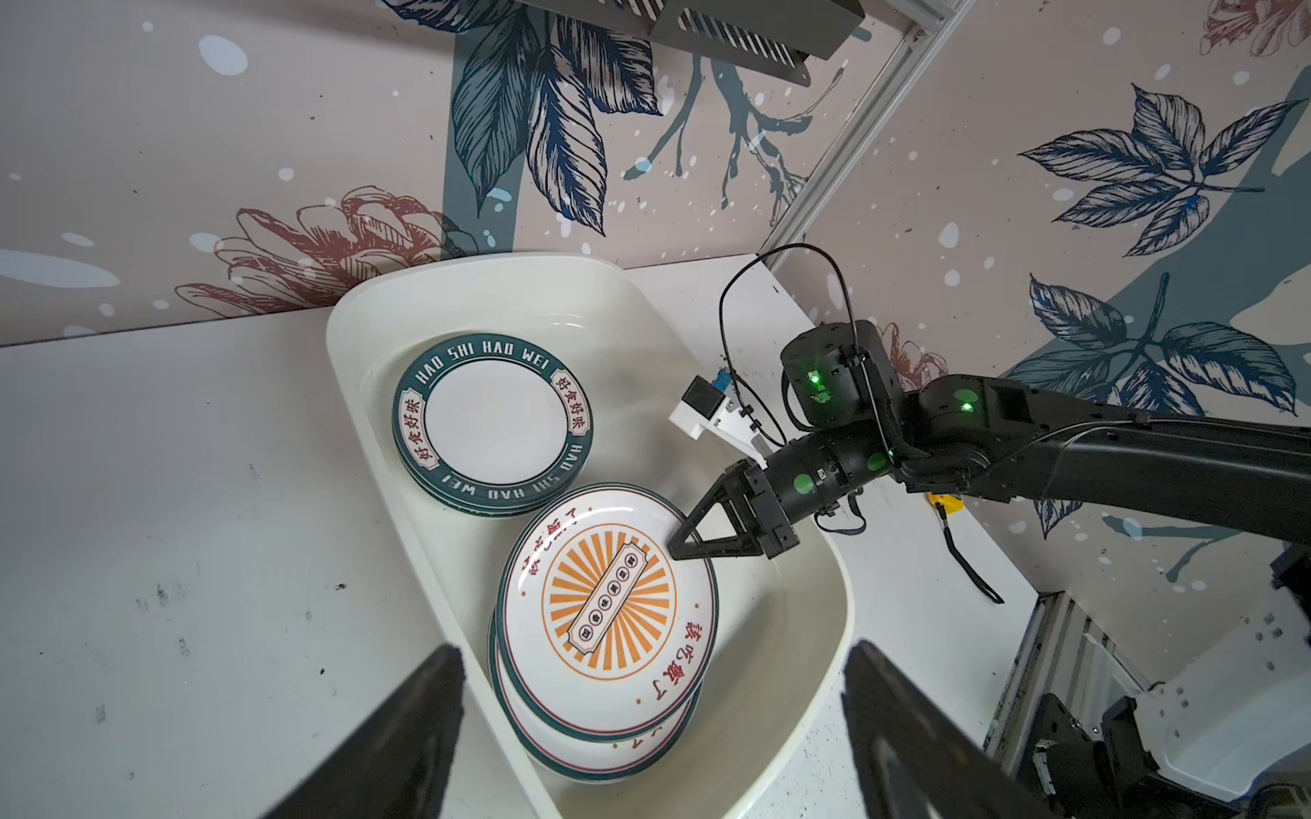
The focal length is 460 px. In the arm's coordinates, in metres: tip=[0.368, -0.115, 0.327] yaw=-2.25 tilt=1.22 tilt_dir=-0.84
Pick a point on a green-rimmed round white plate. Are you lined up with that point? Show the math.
Green-rimmed round white plate: pixel (584, 760)
Going straight down, the gripper lands at: (469, 781)
Offset right in the picture ≈ 0.071 m
Offset up in the picture ≈ 0.011 m
Picture right, in the arm's axes = (cos(yaw), sin(yaw)) = (cos(-2.25), sin(-2.25)) = (-0.628, -0.778)
Picture up, in the arm's axes = (-sin(yaw), cos(yaw)) = (0.778, -0.628)
Move = offset right × picture right + offset up × picture up = 0.071 × (-0.628, -0.778) + 0.011 × (0.778, -0.628) = (-0.036, -0.062) m
Goal = tip + move = (0.368, -0.115) + (-0.036, -0.062) = (0.332, -0.177) m
Distance to move = √((-0.036)² + (-0.062)²) = 0.072 m
Lined up (within 0.02 m)? 0.072 ≥ 0.02, so no
